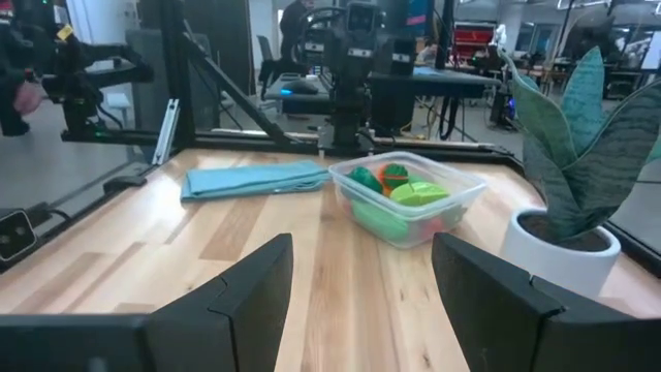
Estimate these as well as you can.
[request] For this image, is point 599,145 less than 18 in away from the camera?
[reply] Yes.
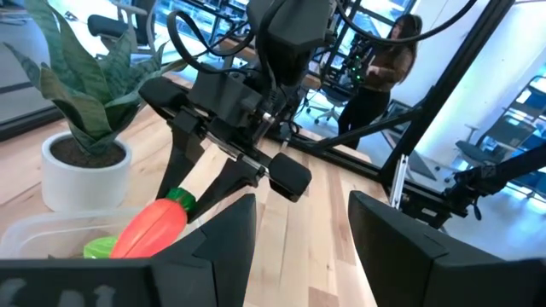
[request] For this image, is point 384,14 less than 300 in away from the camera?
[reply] Yes.
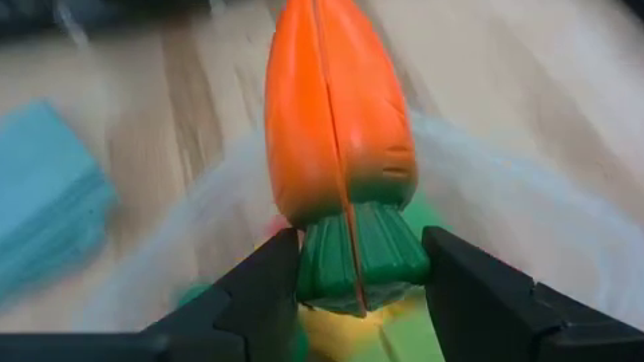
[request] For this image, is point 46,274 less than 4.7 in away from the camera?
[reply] No.
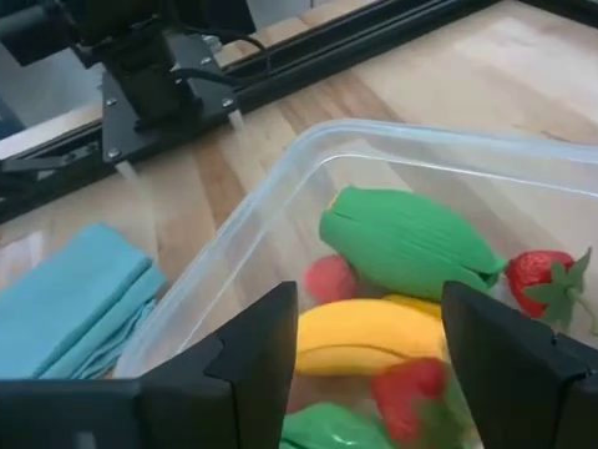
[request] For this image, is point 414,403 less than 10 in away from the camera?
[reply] Yes.
